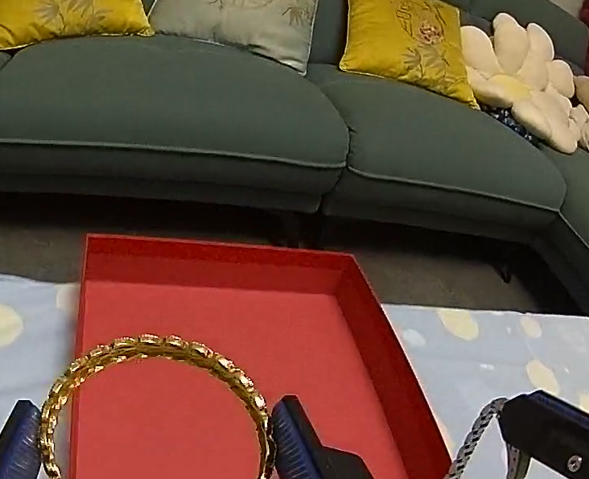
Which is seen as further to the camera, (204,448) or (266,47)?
(266,47)

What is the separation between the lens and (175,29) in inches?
45.14

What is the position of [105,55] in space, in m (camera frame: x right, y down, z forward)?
(-0.370, -0.390, 0.932)

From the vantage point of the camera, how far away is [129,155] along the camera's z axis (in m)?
0.836

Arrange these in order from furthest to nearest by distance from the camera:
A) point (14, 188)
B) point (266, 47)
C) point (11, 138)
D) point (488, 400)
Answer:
1. point (266, 47)
2. point (14, 188)
3. point (11, 138)
4. point (488, 400)

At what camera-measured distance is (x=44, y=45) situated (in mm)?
930

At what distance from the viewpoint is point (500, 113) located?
1356 mm

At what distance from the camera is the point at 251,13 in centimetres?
115.0

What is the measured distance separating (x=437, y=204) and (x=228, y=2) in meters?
0.684

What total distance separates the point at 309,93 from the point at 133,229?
50.8cm

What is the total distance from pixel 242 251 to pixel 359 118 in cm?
69.3

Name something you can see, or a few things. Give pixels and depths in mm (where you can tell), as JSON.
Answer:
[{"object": "gold open bangle", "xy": [148, 348]}, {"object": "watch band", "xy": [470, 456]}, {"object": "green sofa", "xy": [157, 109], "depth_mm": 846}, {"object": "red tray", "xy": [397, 361], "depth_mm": 374}]

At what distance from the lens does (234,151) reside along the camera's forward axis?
0.895 meters

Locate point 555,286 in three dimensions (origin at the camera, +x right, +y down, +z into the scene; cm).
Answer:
(88.8, 12.7, 150.4)

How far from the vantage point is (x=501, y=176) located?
112.8 cm

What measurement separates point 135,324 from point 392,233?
1.147 metres

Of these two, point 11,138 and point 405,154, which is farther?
point 405,154

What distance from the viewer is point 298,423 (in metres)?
0.103
